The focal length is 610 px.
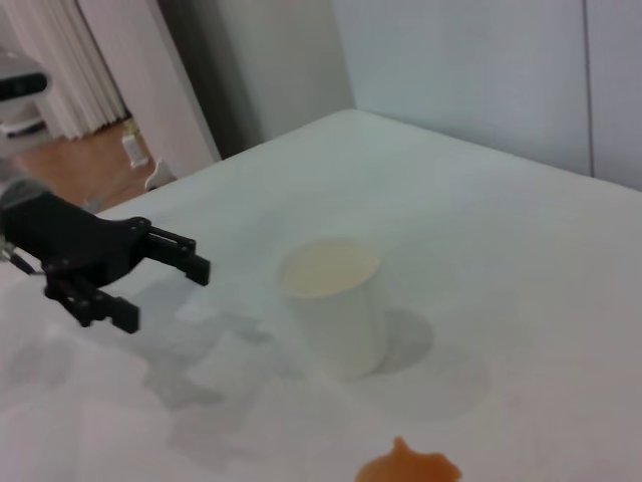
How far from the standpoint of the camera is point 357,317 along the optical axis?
0.397m

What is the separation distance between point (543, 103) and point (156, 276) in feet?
1.376

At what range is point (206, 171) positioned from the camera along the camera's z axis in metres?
0.846

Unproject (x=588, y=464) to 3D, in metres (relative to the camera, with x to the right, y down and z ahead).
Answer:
(0.141, 0.120, 0.333)

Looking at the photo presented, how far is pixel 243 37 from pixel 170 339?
3.638ft

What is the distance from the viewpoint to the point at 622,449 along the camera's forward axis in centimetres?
33.6

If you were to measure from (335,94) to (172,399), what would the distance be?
858 millimetres

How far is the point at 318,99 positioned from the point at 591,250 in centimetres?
87.0

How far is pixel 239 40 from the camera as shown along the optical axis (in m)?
1.501

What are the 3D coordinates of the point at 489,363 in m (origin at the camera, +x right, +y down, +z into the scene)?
(0.109, 0.081, 0.413)

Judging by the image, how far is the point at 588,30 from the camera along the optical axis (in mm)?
513

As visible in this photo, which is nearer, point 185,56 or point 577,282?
point 577,282

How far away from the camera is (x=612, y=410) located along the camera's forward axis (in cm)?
35.9

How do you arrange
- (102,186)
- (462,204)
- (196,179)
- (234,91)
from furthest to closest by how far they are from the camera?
(102,186) → (234,91) → (196,179) → (462,204)

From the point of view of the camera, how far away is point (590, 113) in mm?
551

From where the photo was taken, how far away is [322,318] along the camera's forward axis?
395 mm

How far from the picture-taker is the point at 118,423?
446 millimetres

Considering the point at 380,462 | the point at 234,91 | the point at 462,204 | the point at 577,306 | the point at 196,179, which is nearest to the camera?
the point at 380,462

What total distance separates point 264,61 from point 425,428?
3.926 ft

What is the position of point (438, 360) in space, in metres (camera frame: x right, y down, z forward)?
(0.077, 0.083, 0.425)

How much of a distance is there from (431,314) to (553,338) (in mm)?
90

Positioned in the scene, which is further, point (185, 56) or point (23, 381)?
point (185, 56)

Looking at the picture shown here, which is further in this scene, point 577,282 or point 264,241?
point 264,241
